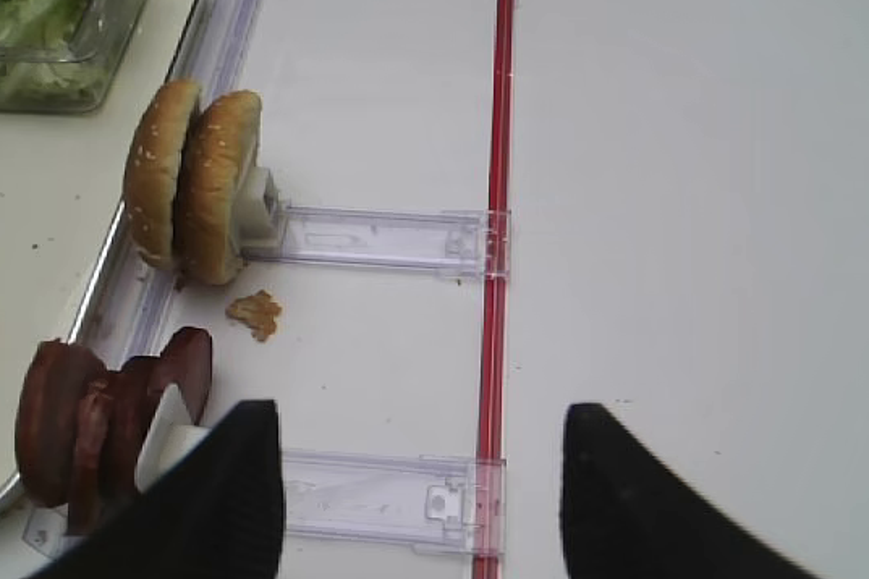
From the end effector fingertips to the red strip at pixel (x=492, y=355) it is 249 millimeters.
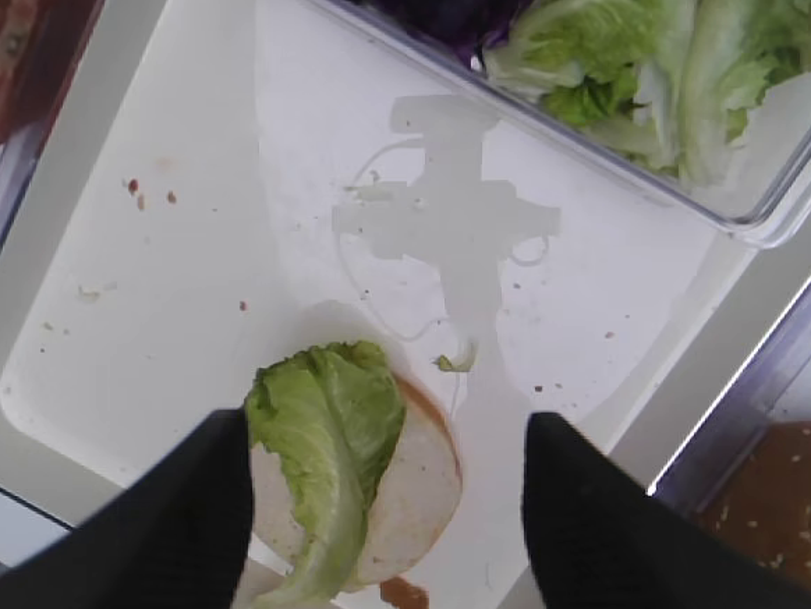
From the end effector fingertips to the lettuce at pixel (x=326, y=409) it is 125 millimeters.
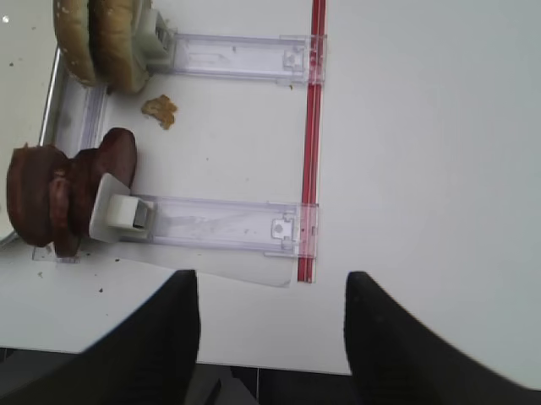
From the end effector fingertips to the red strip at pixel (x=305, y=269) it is 168 millimeters.
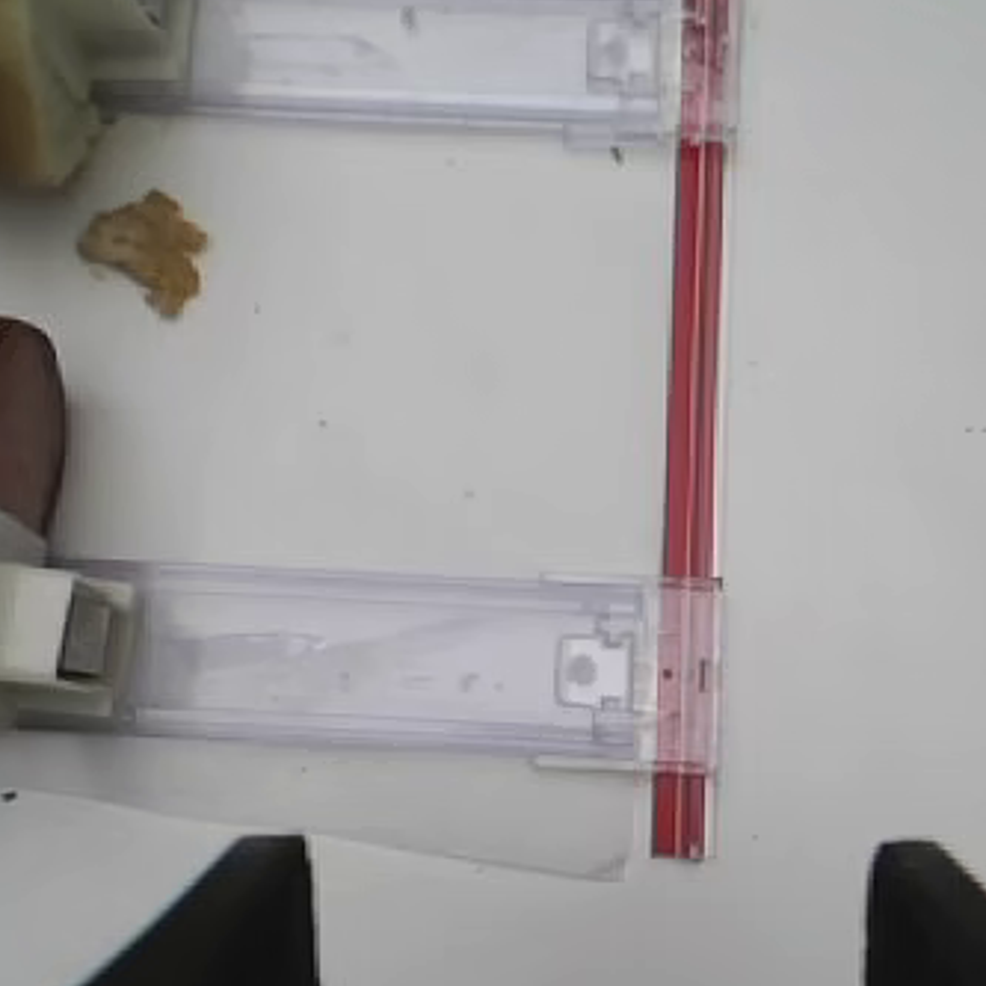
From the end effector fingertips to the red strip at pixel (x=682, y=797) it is 164 millimeters.
